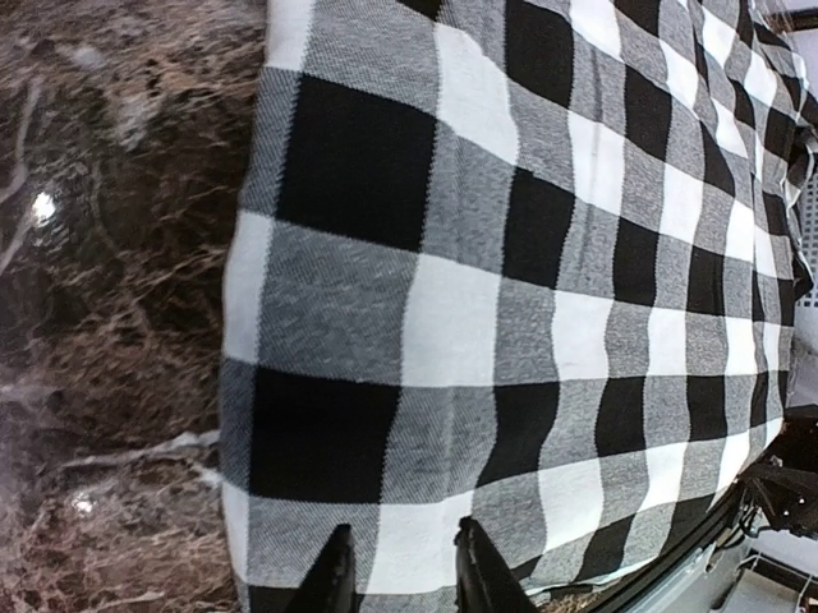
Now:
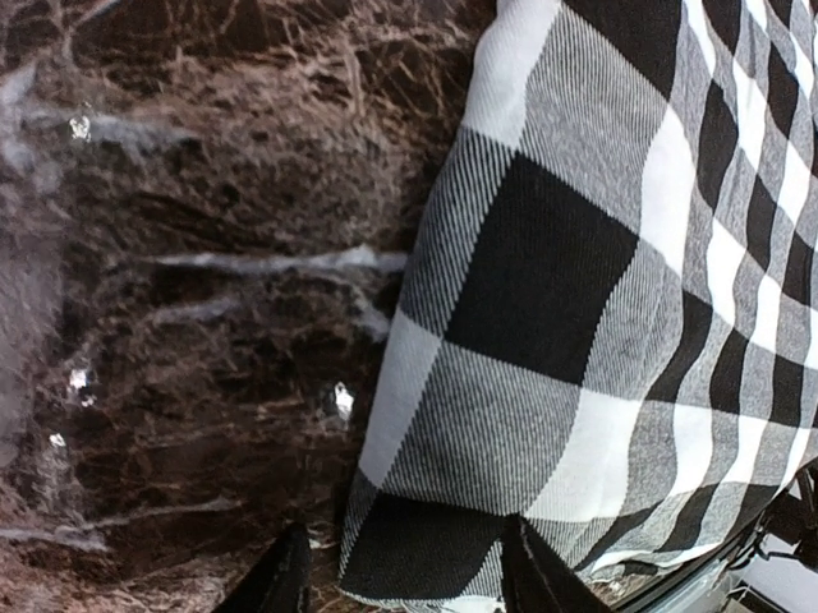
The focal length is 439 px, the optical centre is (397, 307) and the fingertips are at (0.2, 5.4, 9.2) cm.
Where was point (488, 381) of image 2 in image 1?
[292, 514]
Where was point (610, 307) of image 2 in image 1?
[393, 439]
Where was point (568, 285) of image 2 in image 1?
[346, 433]
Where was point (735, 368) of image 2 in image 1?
[632, 407]
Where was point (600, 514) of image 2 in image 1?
[447, 583]
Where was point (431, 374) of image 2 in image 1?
[249, 512]
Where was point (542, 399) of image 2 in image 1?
[339, 520]
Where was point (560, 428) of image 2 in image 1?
[366, 536]
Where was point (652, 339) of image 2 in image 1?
[454, 449]
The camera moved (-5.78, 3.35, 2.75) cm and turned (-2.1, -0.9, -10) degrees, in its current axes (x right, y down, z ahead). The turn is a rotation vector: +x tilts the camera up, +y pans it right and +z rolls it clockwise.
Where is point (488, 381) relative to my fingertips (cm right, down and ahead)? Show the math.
In image 1: (292, 514)
Lens distortion: too large to triangulate
Depth by eye ≈ 9.0 cm
Right of the camera = (x - centre x) · depth / focal length = (488 - 397) · 9.0 / 439 = 1.9 cm
Down from the camera = (y - centre y) · depth / focal length = (381 - 307) · 9.0 / 439 = 1.5 cm
From the fingertips = (right, down, depth) - fingertips = (1.9, 1.5, 9.0) - (0.2, 5.4, 9.2) = (1.7, -3.9, -0.2) cm
Between the fingers? no
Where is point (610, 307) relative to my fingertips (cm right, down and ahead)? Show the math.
In image 1: (393, 439)
Lens distortion: too large to triangulate
Depth by eye ≈ 9.6 cm
Right of the camera ≈ 5.1 cm
Down from the camera ≈ 0.0 cm
From the fingertips = (right, down, depth) - fingertips = (5.1, 0.0, 9.6) - (0.2, 5.4, 9.2) = (4.9, -5.4, 0.4) cm
Between the fingers? no
